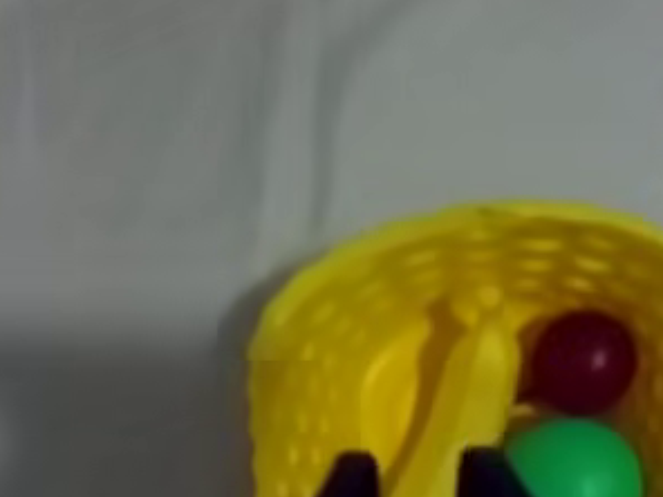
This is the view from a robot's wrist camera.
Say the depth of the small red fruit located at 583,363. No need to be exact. 37 centimeters.
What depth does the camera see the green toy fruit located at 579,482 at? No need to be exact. 34 centimeters.
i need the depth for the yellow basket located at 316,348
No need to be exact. 37 centimeters.
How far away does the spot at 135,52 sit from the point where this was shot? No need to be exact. 50 centimeters.
